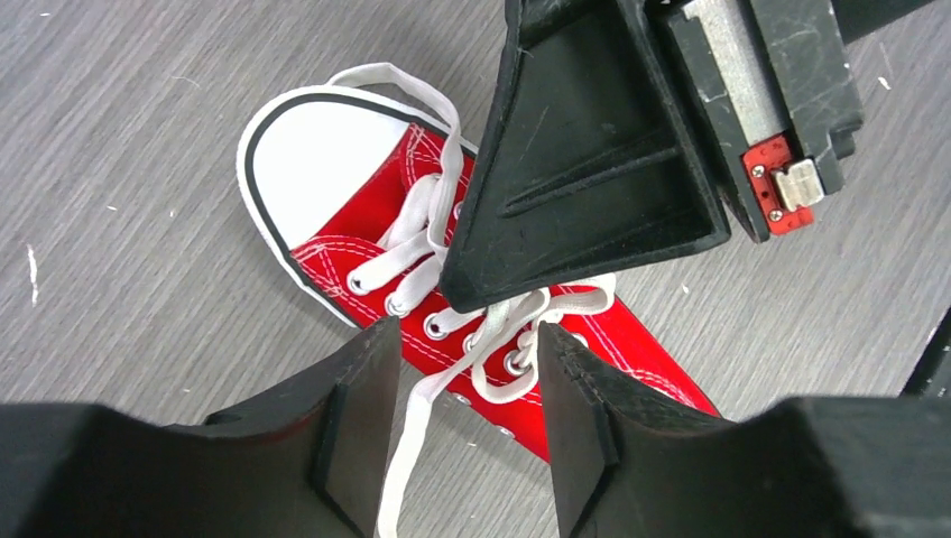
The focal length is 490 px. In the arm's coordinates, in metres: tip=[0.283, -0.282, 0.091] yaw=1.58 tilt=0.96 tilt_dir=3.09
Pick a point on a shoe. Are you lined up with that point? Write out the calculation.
Shoe: at (354, 167)
Going straight down, the gripper lands at: (452, 324)
Offset right in the image ≈ -0.039 m
Offset up in the image ≈ 0.059 m
Image right, in the arm's axes = (cos(yaw), sin(yaw)) = (cos(1.58), sin(1.58)) = (-0.009, 1.000)
Image up, in the arm's axes = (-sin(yaw), cos(yaw)) = (-1.000, -0.009)
Move = offset right · image right + offset up · image up = -0.039 · (-0.009, 1.000) + 0.059 · (-1.000, -0.009) = (-0.059, -0.040) m
Goal = tip + move = (0.283, -0.282) + (-0.059, -0.040) = (0.224, -0.322) m
Distance to move = √((-0.059)² + (-0.040)²) = 0.071 m
Lined up (within 0.02 m)? 0.071 ≥ 0.02, so no
